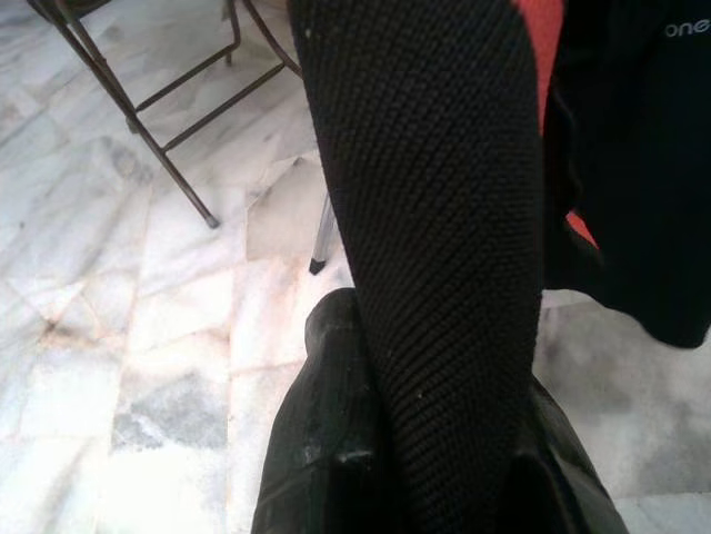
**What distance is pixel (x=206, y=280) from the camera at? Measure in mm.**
1035 mm

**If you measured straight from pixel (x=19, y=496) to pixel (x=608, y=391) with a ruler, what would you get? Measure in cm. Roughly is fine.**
109 cm

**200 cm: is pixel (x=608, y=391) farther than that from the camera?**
no

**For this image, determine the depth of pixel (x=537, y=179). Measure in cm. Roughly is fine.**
6 cm

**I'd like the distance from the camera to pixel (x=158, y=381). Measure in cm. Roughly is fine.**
92 cm

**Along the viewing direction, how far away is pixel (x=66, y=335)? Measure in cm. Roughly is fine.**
104 cm

